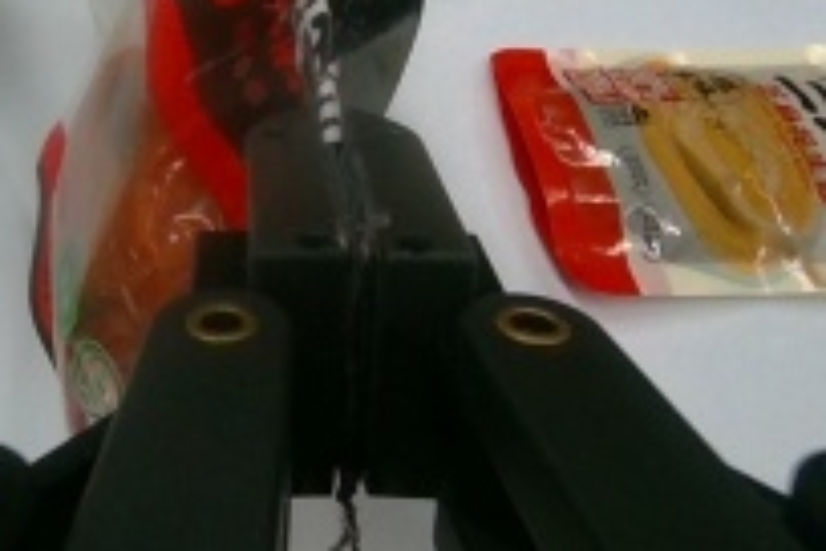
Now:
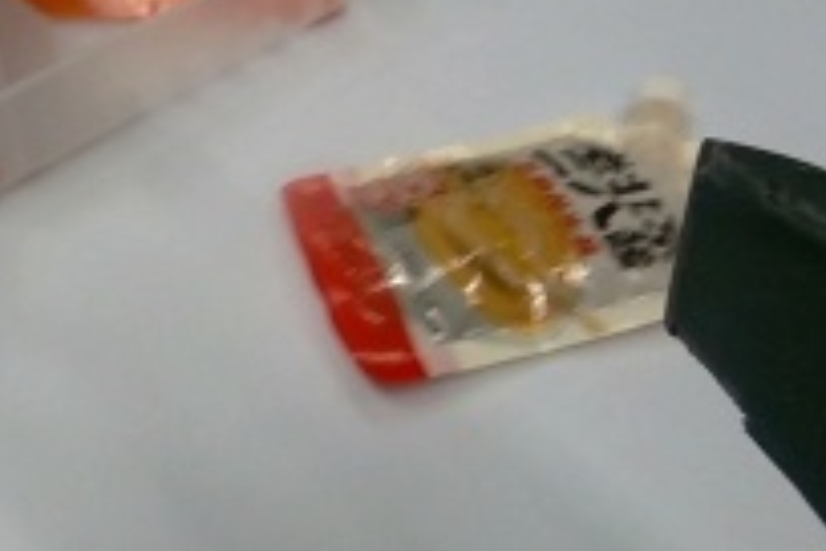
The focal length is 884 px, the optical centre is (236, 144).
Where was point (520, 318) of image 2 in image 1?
[741, 254]
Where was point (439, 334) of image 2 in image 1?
[654, 252]
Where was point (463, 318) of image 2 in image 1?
[681, 241]
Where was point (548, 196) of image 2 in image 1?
[793, 129]
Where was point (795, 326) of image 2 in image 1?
on the gripper
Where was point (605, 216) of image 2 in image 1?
out of view
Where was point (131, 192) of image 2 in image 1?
hidden
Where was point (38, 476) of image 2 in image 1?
hidden
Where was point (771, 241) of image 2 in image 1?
on the gripper
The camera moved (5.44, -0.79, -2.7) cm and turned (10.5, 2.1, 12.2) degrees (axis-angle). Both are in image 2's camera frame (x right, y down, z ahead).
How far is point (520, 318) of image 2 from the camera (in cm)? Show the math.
In image 1: (741, 254)
Lens distortion: small
With the camera's turn undone = (741, 254) rotated by (-10.5, -2.1, -12.2) degrees = (742, 310)
Shift in x = 742 - 520 = 222 px
Pixels from centre = 742 - 236 = 506 px
Depth = (focal length * move right - pixels from centre * move ahead) / shift = (884 * 5.44 - 506 * (-2.7)) / 222 = (4808.96 - (-1366.2)) / 222 = 6175.16 / 222 = 27.8 cm
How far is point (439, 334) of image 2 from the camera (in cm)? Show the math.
In image 1: (654, 252)
Lens distortion: small
With the camera's turn undone = (654, 252) rotated by (-10.5, -2.1, -12.2) degrees = (658, 327)
Shift in x = 658 - 439 = 219 px
Pixels from centre = 658 - 236 = 422 px
Depth = (focal length * move right - pixels from centre * move ahead) / shift = (884 * 5.44 - 422 * (-2.7)) / 219 = (4808.96 - (-1139.4)) / 219 = 5948.36 / 219 = 27.2 cm
